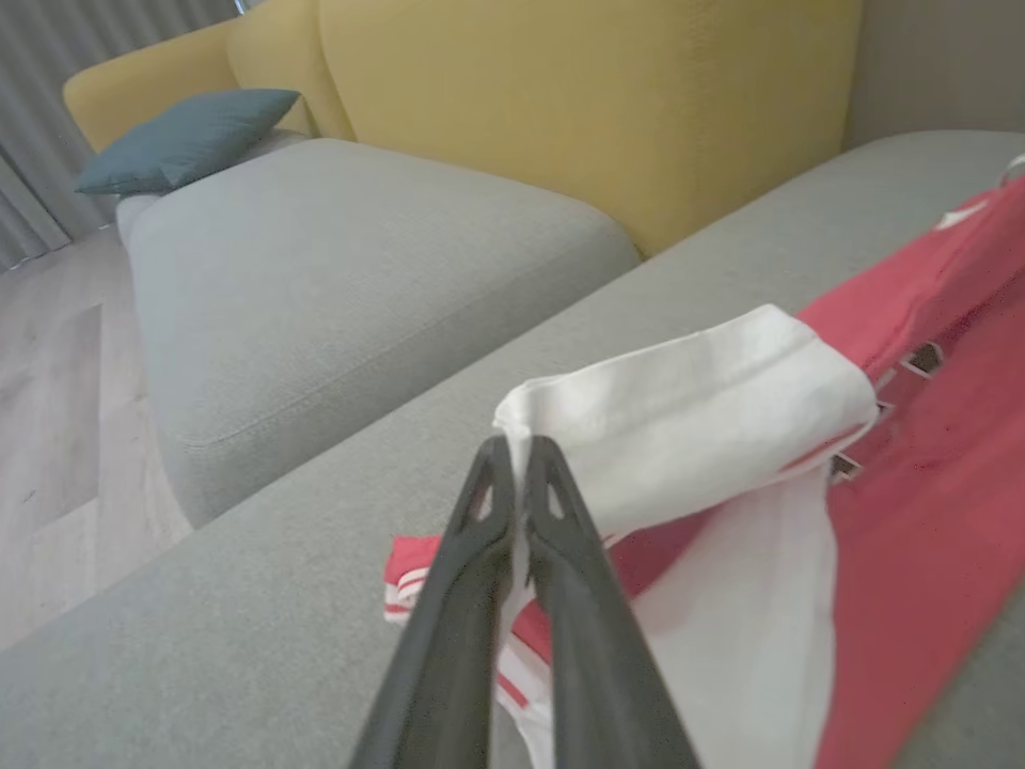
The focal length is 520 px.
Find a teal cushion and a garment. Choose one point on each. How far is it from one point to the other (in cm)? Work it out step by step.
Teal cushion: at (186, 132), depth ≈ 128.3 cm
Garment: at (955, 482), depth ≈ 20.4 cm
Gap across the image ≈ 124.4 cm
Depth gap = 128.3 - 20.4 = 107.9 cm
Straight-line distance = sqrt(gap across the image^2 + depth gap^2) = sqrt(124.4^2 + 107.9^2) = 164.7 cm
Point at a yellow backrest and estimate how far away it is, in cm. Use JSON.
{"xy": [581, 97], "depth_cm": 62.0}
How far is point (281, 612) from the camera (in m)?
0.252
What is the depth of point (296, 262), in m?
0.622
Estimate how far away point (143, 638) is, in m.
0.266
